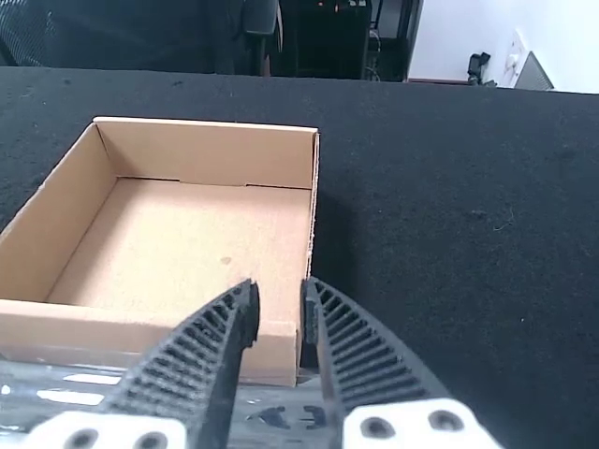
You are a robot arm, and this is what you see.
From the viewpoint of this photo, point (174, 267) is 27 cm away.
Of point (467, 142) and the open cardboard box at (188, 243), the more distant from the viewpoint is point (467, 142).
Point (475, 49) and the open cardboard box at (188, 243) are 159 cm apart.
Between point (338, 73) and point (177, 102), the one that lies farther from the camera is point (338, 73).
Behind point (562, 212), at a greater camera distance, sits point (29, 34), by 47 cm.
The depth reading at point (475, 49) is 155 cm.
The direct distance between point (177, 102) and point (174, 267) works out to 19 cm.
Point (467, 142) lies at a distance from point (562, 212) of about 9 cm.
